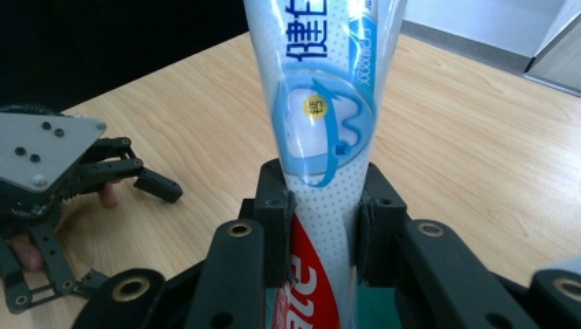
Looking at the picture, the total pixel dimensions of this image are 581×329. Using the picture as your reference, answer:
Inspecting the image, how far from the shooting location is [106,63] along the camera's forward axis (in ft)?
3.559

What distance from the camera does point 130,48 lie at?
1.103 m

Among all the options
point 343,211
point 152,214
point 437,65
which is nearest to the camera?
point 343,211

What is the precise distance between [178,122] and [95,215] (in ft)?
0.459

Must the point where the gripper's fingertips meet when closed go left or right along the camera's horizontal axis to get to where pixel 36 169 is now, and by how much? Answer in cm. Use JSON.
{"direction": "left", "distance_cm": 15.0}

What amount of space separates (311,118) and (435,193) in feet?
0.776

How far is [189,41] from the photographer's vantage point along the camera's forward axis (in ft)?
3.979

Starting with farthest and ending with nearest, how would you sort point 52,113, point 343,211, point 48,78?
point 48,78 > point 52,113 > point 343,211

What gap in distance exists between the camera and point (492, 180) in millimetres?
274

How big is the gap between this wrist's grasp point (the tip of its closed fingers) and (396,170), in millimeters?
202

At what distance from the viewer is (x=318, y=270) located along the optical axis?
0.080 metres

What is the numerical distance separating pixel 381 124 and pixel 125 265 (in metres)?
0.288

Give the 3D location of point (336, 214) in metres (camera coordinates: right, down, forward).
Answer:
(0.012, 0.013, 0.079)

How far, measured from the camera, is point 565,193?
25.9cm

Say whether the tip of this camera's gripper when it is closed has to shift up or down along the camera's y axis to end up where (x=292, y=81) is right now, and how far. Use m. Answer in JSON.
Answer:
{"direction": "up", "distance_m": 0.026}

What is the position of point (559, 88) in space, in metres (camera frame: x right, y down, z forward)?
(1.120, -0.314, 1.229)

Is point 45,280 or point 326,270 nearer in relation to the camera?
point 326,270

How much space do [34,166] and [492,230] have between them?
322 mm

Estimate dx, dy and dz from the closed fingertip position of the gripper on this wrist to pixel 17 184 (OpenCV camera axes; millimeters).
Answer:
(-153, 4, 44)

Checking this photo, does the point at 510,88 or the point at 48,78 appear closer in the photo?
the point at 510,88

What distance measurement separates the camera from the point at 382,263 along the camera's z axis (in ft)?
0.248

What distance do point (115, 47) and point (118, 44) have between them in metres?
0.014

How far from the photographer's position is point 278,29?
0.069m

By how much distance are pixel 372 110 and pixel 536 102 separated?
37.7 cm

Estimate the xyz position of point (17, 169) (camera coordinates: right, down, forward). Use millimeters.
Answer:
(-146, 3, 158)

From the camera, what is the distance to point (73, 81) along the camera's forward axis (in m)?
1.053
